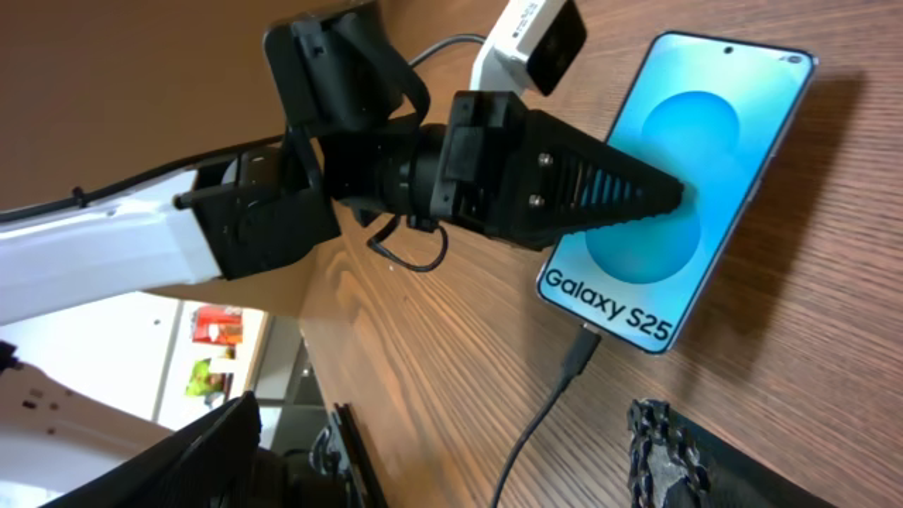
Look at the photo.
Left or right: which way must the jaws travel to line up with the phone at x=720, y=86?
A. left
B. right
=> B
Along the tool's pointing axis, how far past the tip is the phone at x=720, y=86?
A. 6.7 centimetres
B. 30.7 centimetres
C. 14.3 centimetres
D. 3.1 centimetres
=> C
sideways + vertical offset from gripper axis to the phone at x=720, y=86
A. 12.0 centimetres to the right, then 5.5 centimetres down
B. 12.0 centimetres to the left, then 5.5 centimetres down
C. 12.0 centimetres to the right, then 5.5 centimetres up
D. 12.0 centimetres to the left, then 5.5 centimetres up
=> C
